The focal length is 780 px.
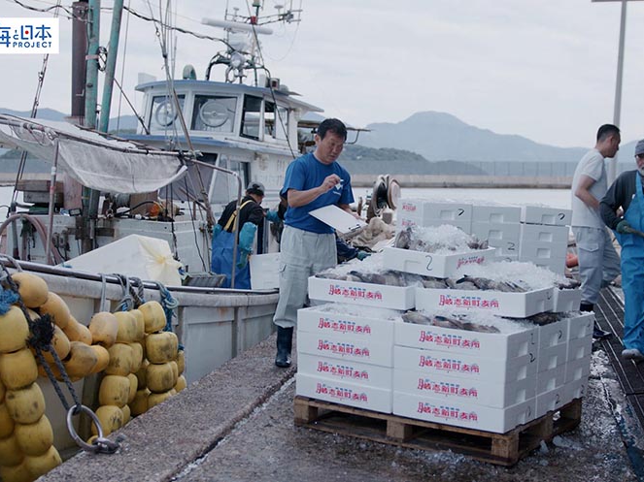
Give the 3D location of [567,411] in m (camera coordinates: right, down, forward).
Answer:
(1.49, 1.04, 4.70)

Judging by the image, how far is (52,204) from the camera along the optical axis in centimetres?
658

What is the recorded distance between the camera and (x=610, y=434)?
4.64m

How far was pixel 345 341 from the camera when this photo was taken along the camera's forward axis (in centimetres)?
438

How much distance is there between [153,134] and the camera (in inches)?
528

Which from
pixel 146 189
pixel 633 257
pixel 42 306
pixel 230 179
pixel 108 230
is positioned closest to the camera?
pixel 42 306

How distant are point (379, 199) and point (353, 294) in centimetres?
999

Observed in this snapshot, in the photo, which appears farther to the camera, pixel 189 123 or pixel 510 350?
pixel 189 123

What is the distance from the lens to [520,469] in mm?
3975

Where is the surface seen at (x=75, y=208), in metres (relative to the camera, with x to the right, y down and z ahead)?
(-3.05, -0.41, 9.59)

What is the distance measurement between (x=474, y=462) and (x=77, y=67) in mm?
9980

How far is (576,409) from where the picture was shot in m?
4.71

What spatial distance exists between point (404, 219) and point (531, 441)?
252 cm

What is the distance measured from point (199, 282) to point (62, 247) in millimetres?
2305

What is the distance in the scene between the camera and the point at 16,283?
14.9ft

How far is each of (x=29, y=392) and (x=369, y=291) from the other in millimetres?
2021

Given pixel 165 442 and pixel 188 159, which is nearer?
pixel 165 442

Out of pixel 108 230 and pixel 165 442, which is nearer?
pixel 165 442

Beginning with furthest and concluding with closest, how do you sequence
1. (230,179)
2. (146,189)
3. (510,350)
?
(230,179) → (146,189) → (510,350)

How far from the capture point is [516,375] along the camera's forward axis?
4.01m

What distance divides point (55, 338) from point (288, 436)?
4.87 feet

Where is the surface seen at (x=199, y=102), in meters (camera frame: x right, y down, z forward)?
(-2.11, -2.39, 13.37)

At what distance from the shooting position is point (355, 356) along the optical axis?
4.35 m
